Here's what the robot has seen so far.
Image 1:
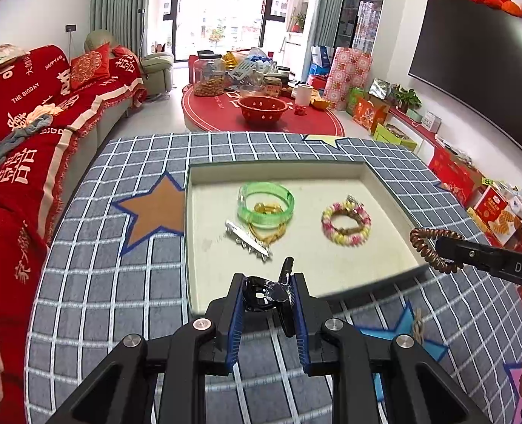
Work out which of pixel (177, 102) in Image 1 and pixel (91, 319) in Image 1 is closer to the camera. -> pixel (91, 319) in Image 1
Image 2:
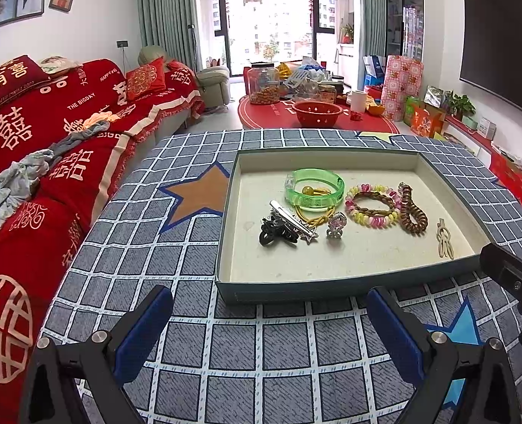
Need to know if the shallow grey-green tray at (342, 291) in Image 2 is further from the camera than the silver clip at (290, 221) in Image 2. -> No
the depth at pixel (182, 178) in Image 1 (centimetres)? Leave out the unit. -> 34
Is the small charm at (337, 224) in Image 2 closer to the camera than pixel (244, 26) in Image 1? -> Yes
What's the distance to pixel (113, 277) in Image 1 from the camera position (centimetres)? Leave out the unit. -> 21
